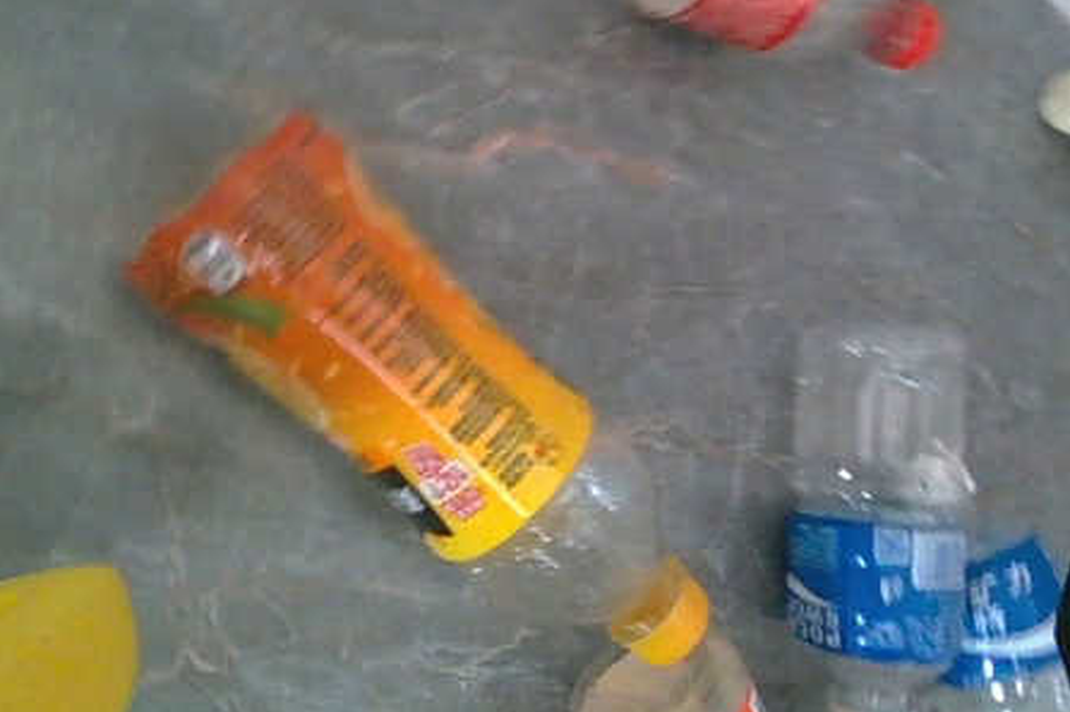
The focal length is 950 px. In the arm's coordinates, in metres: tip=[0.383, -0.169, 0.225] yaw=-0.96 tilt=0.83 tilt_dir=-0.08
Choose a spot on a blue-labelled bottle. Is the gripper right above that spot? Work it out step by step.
Blue-labelled bottle: at (884, 483)
Where the gripper would land: (182, 464)
Offset right in the image ≈ 0.227 m
Offset up in the image ≈ -0.015 m
Image right, in the arm's axes = (cos(yaw), sin(yaw)) = (cos(-0.96), sin(-0.96)) = (0.574, -0.819)
Image up, in the arm's axes = (-sin(yaw), cos(yaw)) = (0.819, 0.574)
Move = offset right × image right + offset up × image up = 0.227 × (0.574, -0.819) + (-0.015) × (0.819, 0.574) = (0.118, -0.195) m
New position = tip + move = (0.383, -0.169) + (0.118, -0.195) = (0.501, -0.364) m
Length of the move = √(0.118² + (-0.195)²) = 0.228 m
Lined up (within 0.02 m)? 0.228 ≥ 0.02, so no
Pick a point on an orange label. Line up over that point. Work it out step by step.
Orange label: at (291, 272)
Where the gripper would land: (182, 464)
Offset right in the image ≈ 0.013 m
Offset up in the image ≈ 0.050 m
Image right, in the arm's axes = (cos(yaw), sin(yaw)) = (cos(-0.96), sin(-0.96)) = (0.574, -0.819)
Image up, in the arm's axes = (-sin(yaw), cos(yaw)) = (0.819, 0.574)
Move = offset right × image right + offset up × image up = 0.013 × (0.574, -0.819) + 0.050 × (0.819, 0.574) = (0.048, 0.018) m
New position = tip + move = (0.383, -0.169) + (0.048, 0.018) = (0.431, -0.151) m
Length of the move = √(0.048² + 0.018²) = 0.051 m
Lined up before moving (within 0.02 m)? 0.051 ≥ 0.02, so no
